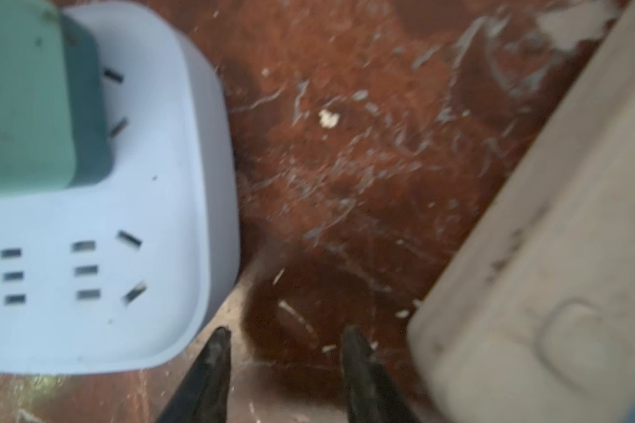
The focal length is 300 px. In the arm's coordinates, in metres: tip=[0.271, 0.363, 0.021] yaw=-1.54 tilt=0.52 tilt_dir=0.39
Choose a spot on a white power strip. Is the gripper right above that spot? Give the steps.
White power strip: at (78, 280)
Going straight down, the gripper lands at: (285, 324)
Error right in the image ≈ -0.053 m
Error up in the image ≈ 0.022 m
Image right, in the arm's axes = (cos(yaw), sin(yaw)) = (cos(-1.54), sin(-1.54)) = (0.031, -1.000)
Image up, in the arm's axes = (-sin(yaw), cos(yaw)) = (1.000, 0.031)
Move = error right × image right + error up × image up = -0.053 × (0.031, -1.000) + 0.022 × (1.000, 0.031) = (0.020, 0.054) m
Goal = tip + move = (0.271, 0.363) + (0.020, 0.054) = (0.291, 0.417) m
Length of the move = √(0.020² + 0.054²) = 0.058 m
Lined up (within 0.02 m)? 0.058 ≥ 0.02, so no
